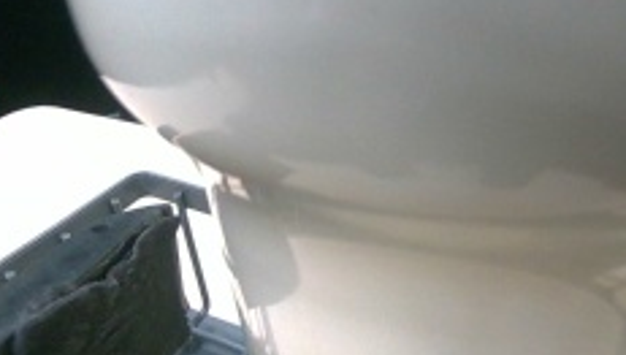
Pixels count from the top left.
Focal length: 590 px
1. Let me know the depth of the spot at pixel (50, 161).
The depth is 0.462 meters.
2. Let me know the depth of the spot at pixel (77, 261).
The depth is 0.076 meters.
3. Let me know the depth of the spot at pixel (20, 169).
The depth is 0.455 meters.
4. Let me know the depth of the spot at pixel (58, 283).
The depth is 0.071 meters.
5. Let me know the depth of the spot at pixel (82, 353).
The depth is 0.071 meters.
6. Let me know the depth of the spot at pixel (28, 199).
The depth is 0.421 meters.
